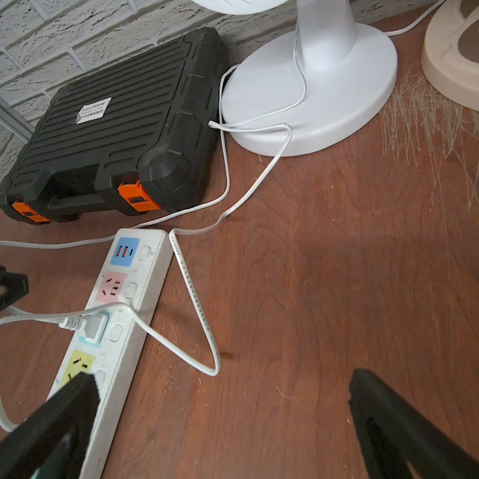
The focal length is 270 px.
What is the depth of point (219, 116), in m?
0.37
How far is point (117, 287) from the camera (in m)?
0.30
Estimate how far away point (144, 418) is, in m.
0.25
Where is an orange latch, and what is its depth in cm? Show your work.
Pixel: (135, 195)
Opposite edges: (126, 184), (149, 210)
Apparent size = sqrt((149 - 126)^2 + (210 - 184)^2) = 35 px
Physical size: about 4.1 cm
Depth = focal length * physical size / apparent size = 270 * 4.1 / 35 = 31.6 cm
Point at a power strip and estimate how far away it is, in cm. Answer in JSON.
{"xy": [103, 353], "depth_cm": 26.2}
